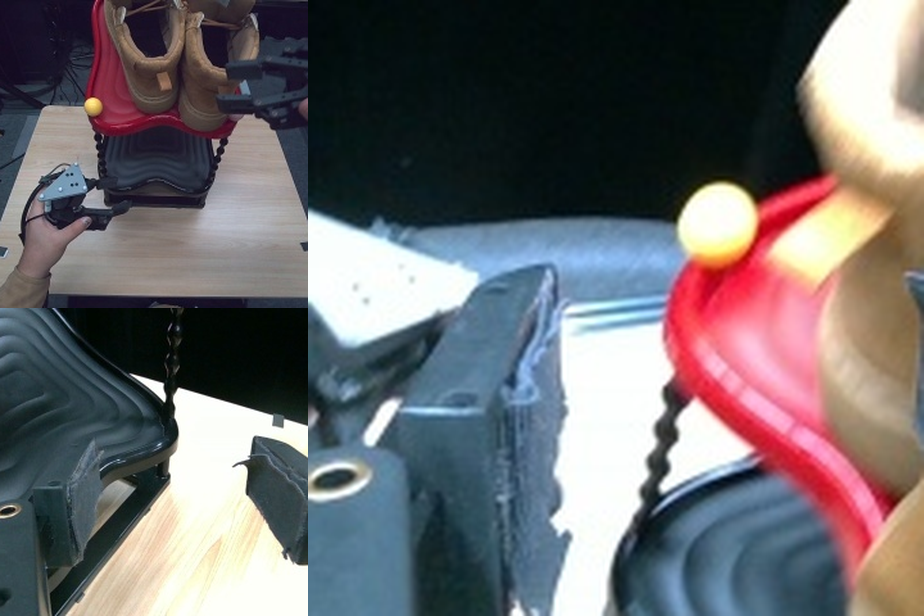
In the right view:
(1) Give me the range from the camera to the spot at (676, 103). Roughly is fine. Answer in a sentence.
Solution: It's about 1.57 m away.
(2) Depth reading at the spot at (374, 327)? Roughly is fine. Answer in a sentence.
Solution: The camera is 0.34 m from the spot at (374, 327).
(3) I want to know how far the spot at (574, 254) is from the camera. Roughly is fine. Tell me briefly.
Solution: Approximately 1.64 m.
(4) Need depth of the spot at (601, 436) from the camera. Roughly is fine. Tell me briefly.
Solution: Looks like 0.68 m.
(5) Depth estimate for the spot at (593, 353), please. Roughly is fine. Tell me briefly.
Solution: About 0.75 m from the camera.
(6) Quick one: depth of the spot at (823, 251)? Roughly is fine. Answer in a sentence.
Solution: I'd say 0.19 m.
